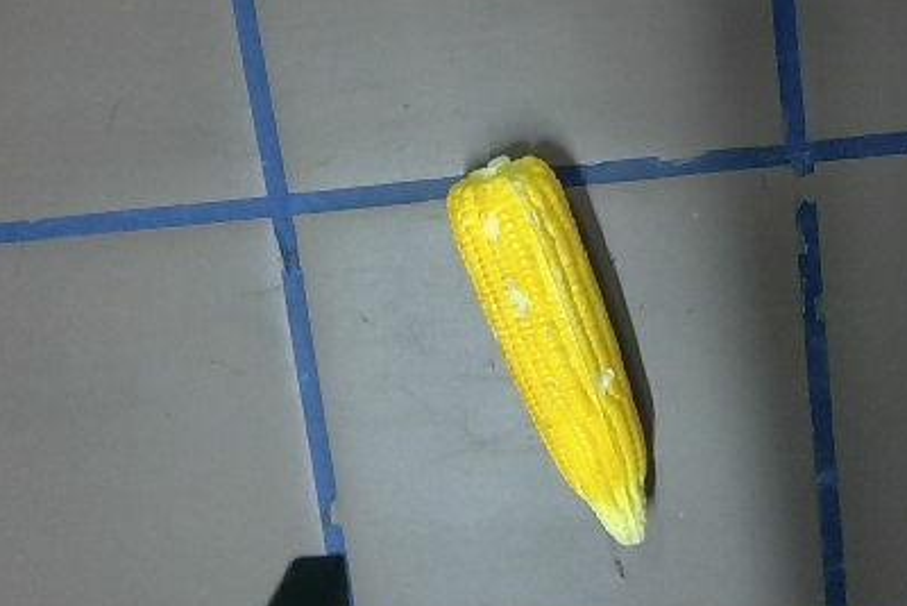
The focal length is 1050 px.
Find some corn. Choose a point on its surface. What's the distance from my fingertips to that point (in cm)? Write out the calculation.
Where the fingertips would meet: pixel (661, 576), depth ≈ 16.0 cm
Corn: pixel (515, 230), depth ≈ 42.7 cm
Ahead = object depth − fingertip depth = 42.7 − 16.0 = 26.7 cm
Right of the fingertips ≈ -3.8 cm
Down from the fingertips ≈ -4.5 cm
Total distance = √(ahead² + right² + down²) = √(26.7² + (-3.8)² + (-4.5)²) = 27.3 cm
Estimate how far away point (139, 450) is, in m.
0.503
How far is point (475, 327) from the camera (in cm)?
48.4
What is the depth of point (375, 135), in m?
0.470
